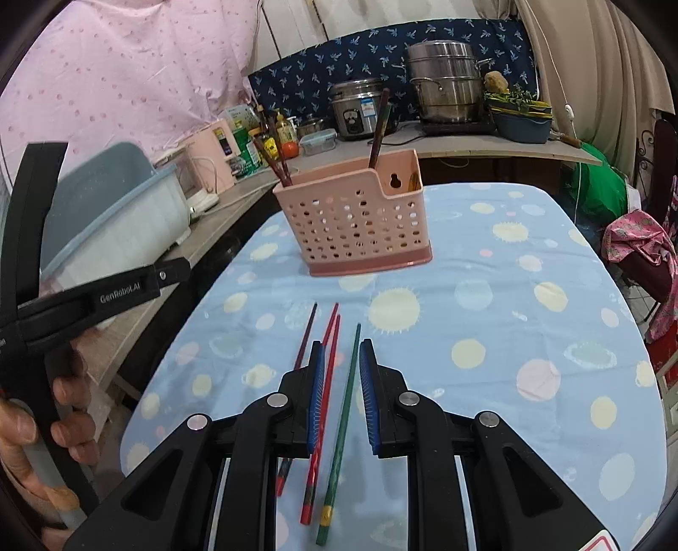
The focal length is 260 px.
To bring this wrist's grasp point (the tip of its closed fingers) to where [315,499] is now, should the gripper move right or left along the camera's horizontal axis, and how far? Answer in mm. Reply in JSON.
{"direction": "left", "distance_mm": 22}

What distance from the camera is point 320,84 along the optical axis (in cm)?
103.0

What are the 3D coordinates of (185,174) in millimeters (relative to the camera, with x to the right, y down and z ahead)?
(-486, -346, 665)

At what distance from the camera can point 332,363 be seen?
0.894ft

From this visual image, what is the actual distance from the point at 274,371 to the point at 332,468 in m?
0.134

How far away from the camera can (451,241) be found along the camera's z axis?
36.6 cm

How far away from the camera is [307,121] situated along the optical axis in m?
1.107

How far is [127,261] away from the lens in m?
0.382

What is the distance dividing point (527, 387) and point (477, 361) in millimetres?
59

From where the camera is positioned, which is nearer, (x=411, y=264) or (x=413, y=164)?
(x=413, y=164)

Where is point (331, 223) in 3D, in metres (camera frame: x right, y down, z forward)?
(-0.012, -0.079, 0.329)

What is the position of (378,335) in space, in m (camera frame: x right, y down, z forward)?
(0.042, 0.055, 0.284)

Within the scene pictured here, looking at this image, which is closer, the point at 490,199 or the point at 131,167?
the point at 490,199

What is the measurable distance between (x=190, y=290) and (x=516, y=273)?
888mm

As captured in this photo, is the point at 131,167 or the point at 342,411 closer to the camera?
the point at 342,411

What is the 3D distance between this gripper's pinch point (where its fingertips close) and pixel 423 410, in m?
0.063

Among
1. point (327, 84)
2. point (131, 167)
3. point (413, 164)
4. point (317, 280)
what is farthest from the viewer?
point (327, 84)

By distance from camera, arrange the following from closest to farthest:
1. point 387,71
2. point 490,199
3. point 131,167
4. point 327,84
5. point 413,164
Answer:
1. point 413,164
2. point 490,199
3. point 131,167
4. point 387,71
5. point 327,84

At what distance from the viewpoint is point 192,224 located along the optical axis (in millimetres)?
620

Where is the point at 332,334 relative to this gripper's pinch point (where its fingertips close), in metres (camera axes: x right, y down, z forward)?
(-0.011, 0.021, 0.175)

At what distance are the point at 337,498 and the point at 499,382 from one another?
0.174 m

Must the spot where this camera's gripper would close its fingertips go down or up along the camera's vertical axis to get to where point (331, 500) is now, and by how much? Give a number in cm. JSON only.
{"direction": "down", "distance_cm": 13.9}

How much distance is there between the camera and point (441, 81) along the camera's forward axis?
0.631 m

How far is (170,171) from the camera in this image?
1.464ft

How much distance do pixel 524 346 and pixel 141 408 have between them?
50.8 centimetres

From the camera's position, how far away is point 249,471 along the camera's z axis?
0.048m

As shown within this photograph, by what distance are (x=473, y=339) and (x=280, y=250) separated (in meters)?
0.377
